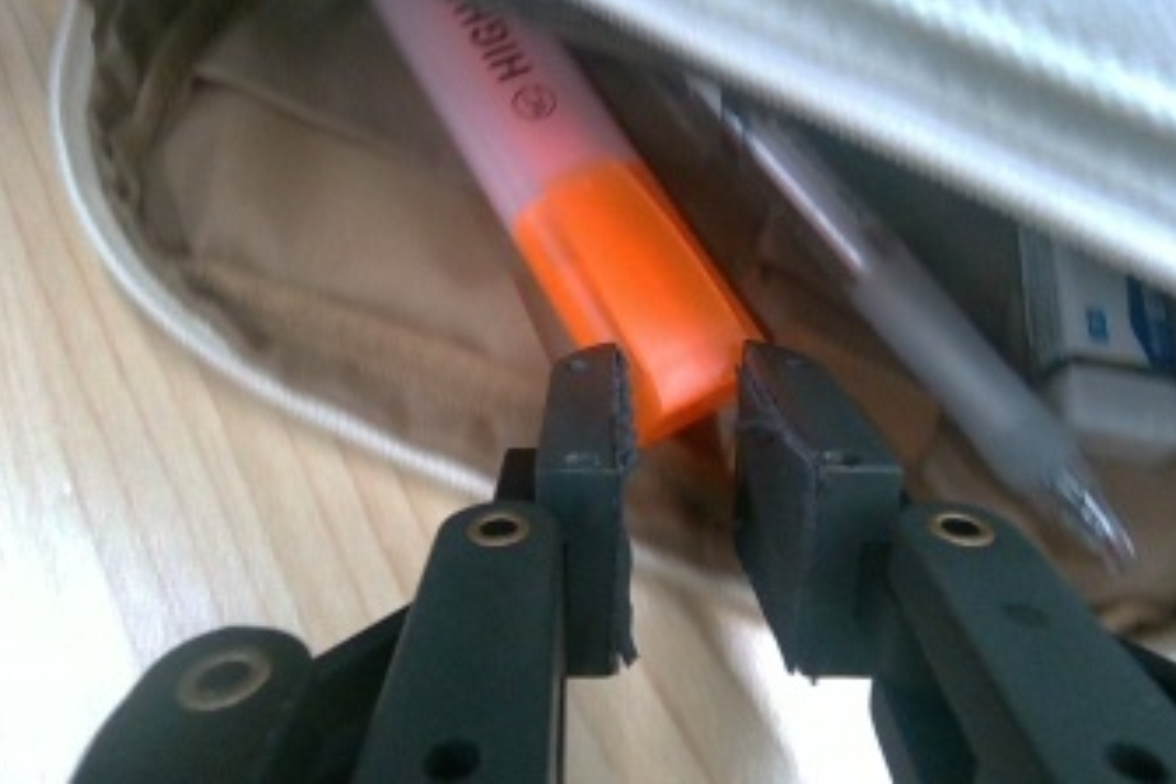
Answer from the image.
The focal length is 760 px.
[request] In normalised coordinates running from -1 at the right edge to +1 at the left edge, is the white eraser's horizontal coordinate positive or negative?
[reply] Negative.
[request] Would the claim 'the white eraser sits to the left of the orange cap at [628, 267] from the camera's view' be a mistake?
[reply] Yes.
